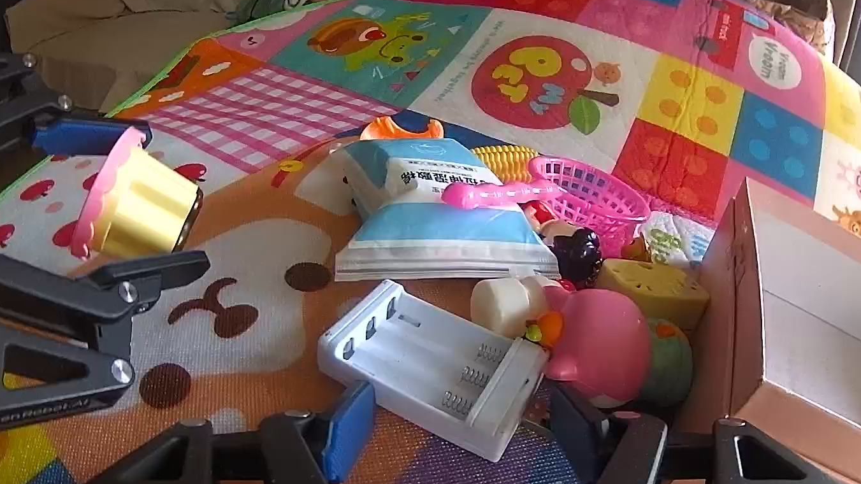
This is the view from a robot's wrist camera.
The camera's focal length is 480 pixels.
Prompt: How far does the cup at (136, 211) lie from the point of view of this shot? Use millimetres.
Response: About 144 mm

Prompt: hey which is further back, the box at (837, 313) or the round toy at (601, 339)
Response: The box

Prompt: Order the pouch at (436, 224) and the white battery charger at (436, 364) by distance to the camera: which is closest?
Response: The white battery charger

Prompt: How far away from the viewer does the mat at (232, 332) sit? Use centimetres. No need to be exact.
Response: About 18 cm

